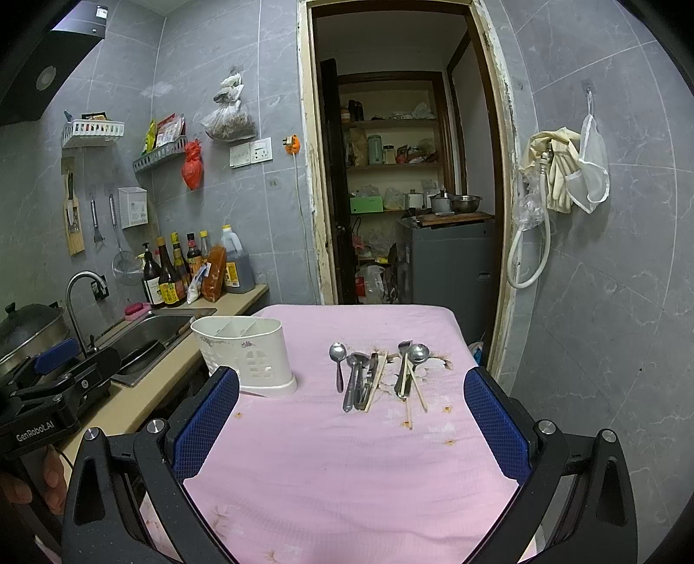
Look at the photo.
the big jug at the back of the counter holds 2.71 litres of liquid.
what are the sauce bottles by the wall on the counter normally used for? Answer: seasoning food
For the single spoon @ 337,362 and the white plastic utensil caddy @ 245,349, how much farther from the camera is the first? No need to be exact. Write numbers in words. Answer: One hundred twenty-seven millimetres
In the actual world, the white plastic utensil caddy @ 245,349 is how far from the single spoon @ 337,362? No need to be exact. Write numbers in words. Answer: One hundred ninety-seven millimetres
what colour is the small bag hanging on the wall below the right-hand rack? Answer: red
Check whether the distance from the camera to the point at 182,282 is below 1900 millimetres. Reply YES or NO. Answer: YES
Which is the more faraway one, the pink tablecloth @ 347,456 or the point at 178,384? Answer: The point at 178,384
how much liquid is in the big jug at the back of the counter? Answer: 2.71 litres
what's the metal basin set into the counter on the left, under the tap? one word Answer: sink
